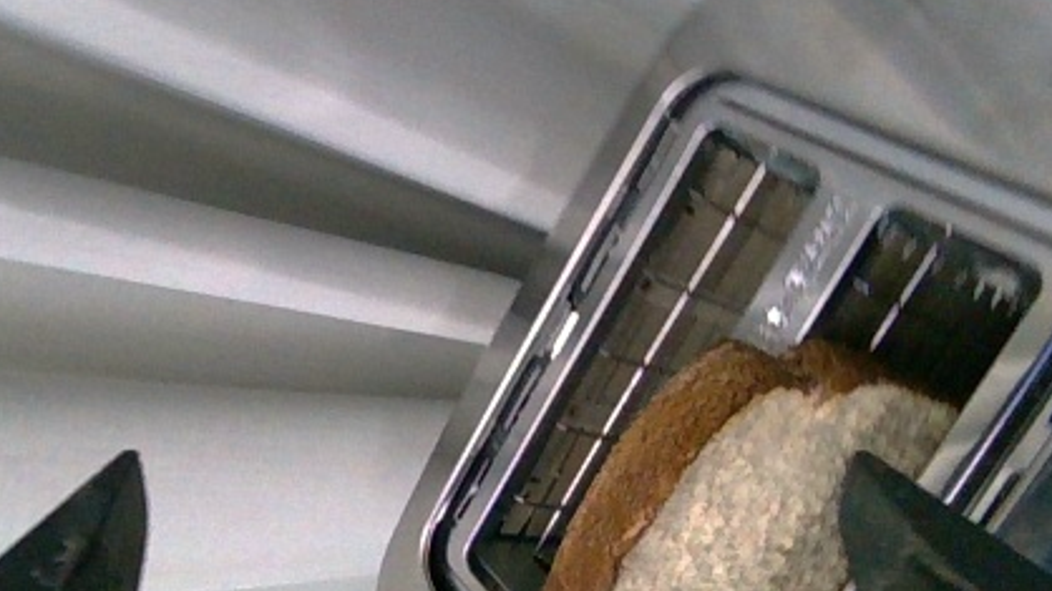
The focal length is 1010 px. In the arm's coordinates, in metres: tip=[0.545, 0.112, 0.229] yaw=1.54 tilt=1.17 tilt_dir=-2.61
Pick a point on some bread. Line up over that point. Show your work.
Bread: pixel (716, 557)
Spot straight below the gripper: (1033, 557)
Error right in the image ≈ -0.051 m
Error up in the image ≈ 0.001 m
Image right, in the arm's axes = (cos(yaw), sin(yaw)) = (cos(1.54), sin(1.54)) = (0.031, 1.000)
Image up, in the arm's axes = (-sin(yaw), cos(yaw)) = (-1.000, 0.031)
Move = error right * image right + error up * image up = -0.051 * (0.031, 1.000) + 0.001 * (-1.000, 0.031) = (-0.003, -0.051) m
Target = tip + move = (0.545, 0.112) + (-0.003, -0.051) = (0.542, 0.061) m
Distance to move = sqrt((-0.003)^2 + (-0.051)^2) = 0.051 m
Lined up before moving (within 0.02 m)? 0.051 >= 0.02, so no
